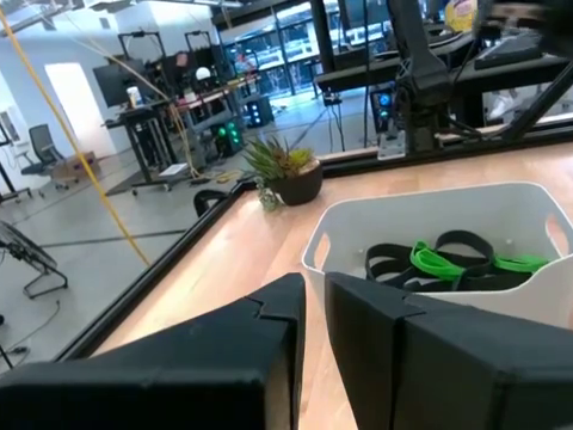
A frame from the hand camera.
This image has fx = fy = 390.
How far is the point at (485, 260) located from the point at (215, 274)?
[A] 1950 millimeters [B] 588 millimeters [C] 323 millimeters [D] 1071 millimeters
[C] 323 millimeters
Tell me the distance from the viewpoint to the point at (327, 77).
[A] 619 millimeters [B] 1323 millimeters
[B] 1323 millimeters
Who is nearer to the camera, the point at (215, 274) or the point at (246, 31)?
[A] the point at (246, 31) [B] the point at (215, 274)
[B] the point at (215, 274)
